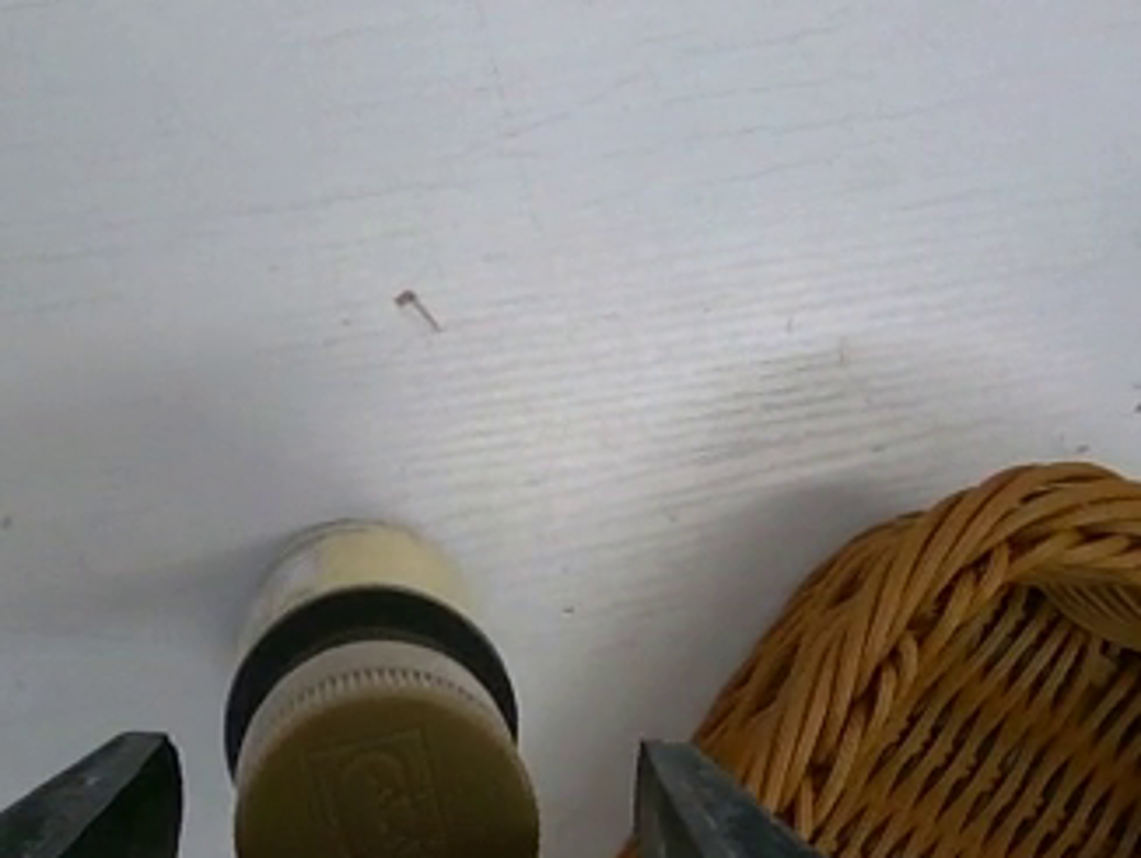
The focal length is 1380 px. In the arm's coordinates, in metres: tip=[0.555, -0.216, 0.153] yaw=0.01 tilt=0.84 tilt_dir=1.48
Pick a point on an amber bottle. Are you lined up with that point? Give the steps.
Amber bottle: pixel (379, 842)
Where the gripper would land if lowered vertically: (400, 770)
Offset right in the picture ≈ -0.004 m
Offset up in the picture ≈ -0.003 m
Picture right, in the arm's axes = (cos(yaw), sin(yaw)) = (cos(0.01), sin(0.01)) = (1.000, 0.010)
Picture up, in the arm's axes = (-sin(yaw), cos(yaw)) = (-0.010, 1.000)
Move = offset right × picture right + offset up × picture up = -0.004 × (1.000, 0.010) + (-0.003) × (-0.010, 1.000) = (-0.004, -0.003) m
New position = tip + move = (0.555, -0.216) + (-0.004, -0.003) = (0.551, -0.219) m
Distance to move = √((-0.004)² + (-0.003)²) = 0.005 m
Lined up (within 0.02 m)? 0.005 < 0.02, so yes
